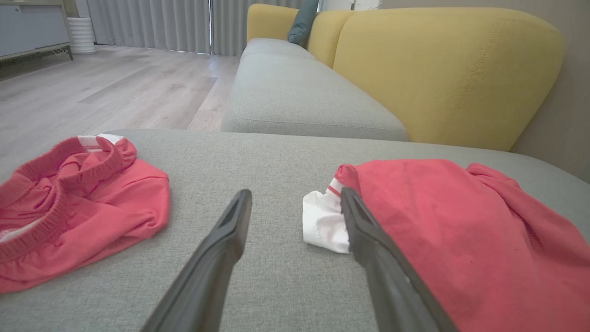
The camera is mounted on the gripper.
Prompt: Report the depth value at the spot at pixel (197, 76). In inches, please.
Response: Looks like 84.8 in.

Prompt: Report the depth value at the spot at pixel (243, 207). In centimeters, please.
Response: It's 9.3 cm away.

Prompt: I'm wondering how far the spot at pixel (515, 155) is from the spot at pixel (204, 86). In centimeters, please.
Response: It comes to 202.9 cm.

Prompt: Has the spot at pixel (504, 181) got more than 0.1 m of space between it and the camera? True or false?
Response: True

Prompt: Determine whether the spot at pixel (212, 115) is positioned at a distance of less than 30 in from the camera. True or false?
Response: False

